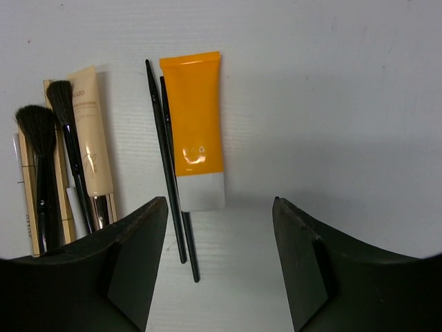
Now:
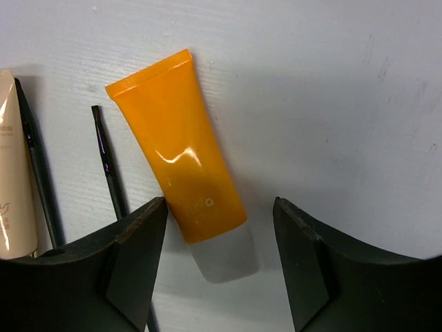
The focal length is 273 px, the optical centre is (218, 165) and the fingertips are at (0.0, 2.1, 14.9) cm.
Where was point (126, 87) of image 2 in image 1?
[172, 63]
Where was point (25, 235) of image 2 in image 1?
[105, 178]
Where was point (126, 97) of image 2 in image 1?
[170, 69]
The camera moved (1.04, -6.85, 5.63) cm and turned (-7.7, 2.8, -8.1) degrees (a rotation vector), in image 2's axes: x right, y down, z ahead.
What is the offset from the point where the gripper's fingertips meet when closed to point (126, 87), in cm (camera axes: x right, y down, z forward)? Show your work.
In image 1: (172, 63)
Lens distortion: small
With the camera's turn undone = (172, 63) rotated by (7.7, -2.8, 8.1) degrees = (173, 11)
Disparity in y = 11 - 87 = -76 px
Pixels from centre = 11 - 165 = -154 px
Depth = (focal length · move down - pixels from centre · move ahead) / disparity = (273 · (-6.85) - (-154) · 5.63) / (-76) = (-1870.05 - (-867.02)) / (-76) = -1003.03 / (-76) = 13.2 cm
Right of the camera = (x - centre x) · depth / focal length = (126 - 218) · 13.2 / 273 = -4.4 cm
Down from the camera = (y - centre y) · depth / focal length = (87 - 165) · 13.2 / 273 = -3.8 cm
From the fingertips = (right, down, depth) - fingertips = (-4.4, -3.8, 13.2) - (0.0, 2.1, 14.9) = (-4.4, -5.9, -1.7) cm
Between the fingers? no
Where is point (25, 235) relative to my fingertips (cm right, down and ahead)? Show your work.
In image 1: (105, 178)
Lens distortion: small
With the camera's turn undone = (105, 178) rotated by (7.7, -2.8, 8.1) degrees = (90, 124)
Disparity in y = 124 - 235 = -111 px
Pixels from centre = 124 - 165 = -41 px
Depth = (focal length · move down - pixels from centre · move ahead) / disparity = (273 · (-6.85) - (-41) · 5.63) / (-111) = (-1870.05 - (-230.83)) / (-111) = -1639.22 / (-111) = 14.8 cm
Right of the camera ≈ -10.6 cm
Down from the camera ≈ 3.9 cm
From the fingertips = (right, down, depth) - fingertips = (-10.6, 3.9, 14.8) - (0.0, 2.1, 14.9) = (-10.6, 1.8, -0.1) cm
Between the fingers? no
